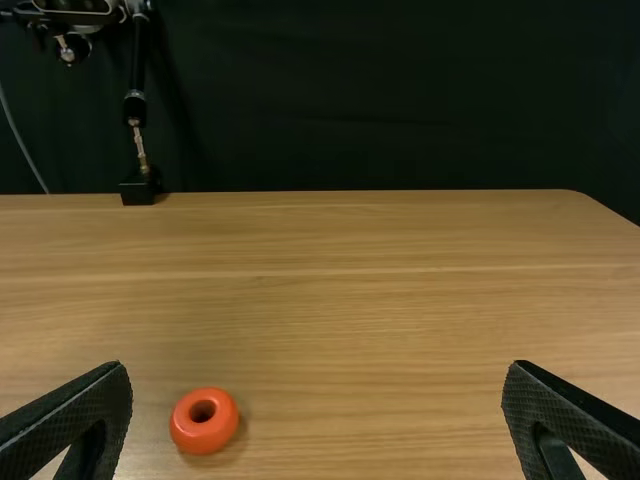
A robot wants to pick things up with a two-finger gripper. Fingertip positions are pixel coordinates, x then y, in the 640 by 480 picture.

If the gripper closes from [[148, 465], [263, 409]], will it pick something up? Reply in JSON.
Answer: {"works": true}

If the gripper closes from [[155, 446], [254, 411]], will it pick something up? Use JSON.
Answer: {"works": true}

